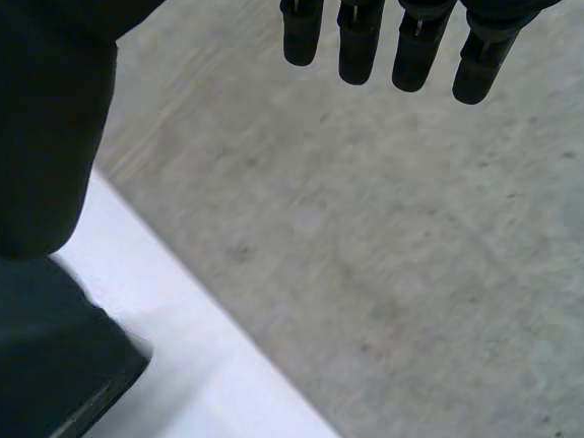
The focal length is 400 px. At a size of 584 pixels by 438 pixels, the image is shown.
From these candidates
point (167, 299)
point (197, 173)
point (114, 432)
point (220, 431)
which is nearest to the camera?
point (114, 432)

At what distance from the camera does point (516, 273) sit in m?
0.485

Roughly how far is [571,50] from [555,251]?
0.233 meters

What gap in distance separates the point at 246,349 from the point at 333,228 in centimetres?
18.9

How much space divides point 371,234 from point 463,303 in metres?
0.141

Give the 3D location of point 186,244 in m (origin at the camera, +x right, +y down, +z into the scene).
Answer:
(-0.145, 0.035, 0.546)

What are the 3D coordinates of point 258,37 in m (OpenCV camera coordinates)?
(-0.044, -0.235, 0.518)

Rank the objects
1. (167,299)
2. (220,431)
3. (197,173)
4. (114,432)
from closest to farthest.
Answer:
(114,432) → (220,431) → (167,299) → (197,173)

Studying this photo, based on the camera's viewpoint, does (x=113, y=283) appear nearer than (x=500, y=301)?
Yes

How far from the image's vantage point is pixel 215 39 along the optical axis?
0.526m

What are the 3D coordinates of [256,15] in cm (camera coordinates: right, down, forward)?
(-4.6, -26.3, 51.7)

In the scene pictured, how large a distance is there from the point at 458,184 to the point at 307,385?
0.324 m

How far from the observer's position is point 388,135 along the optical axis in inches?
19.69

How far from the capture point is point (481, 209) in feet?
1.599

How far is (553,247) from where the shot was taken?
478 millimetres

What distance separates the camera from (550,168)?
474 mm

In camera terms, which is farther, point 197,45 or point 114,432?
point 197,45

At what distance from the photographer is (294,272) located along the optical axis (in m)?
0.526

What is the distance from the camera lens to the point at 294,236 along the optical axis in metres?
0.524

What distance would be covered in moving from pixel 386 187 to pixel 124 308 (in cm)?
32.9

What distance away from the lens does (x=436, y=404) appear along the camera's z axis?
50.7 cm

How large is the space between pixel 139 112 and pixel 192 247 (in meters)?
0.200

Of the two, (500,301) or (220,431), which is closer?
(220,431)
